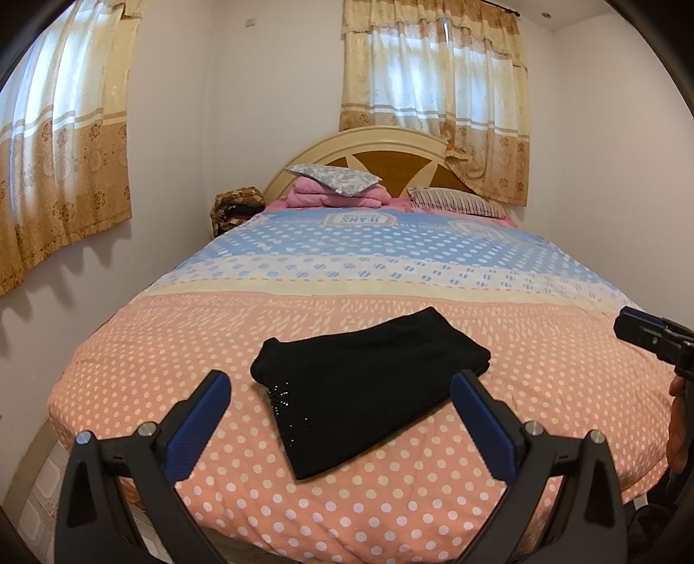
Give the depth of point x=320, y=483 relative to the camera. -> 0.2 meters
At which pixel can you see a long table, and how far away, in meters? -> No long table in view, so I can't say.
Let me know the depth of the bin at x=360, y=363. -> No bin in view, so I can't say.
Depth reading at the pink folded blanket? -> 1.4 meters
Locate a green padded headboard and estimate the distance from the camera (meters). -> No green padded headboard in view, so I can't say.
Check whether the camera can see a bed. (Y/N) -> Y
